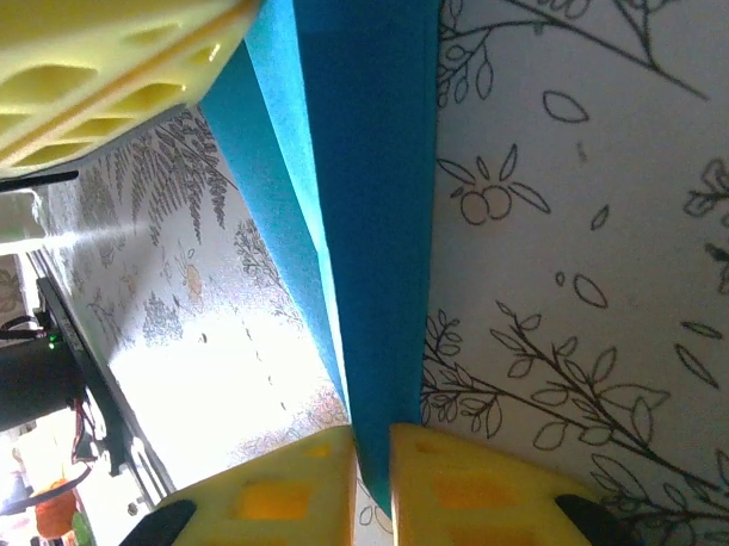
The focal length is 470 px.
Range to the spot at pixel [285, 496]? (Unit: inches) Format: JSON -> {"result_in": 2.8}
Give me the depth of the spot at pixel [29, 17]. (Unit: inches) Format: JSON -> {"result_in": 1.8}
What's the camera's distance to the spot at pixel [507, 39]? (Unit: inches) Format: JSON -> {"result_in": 2.4}
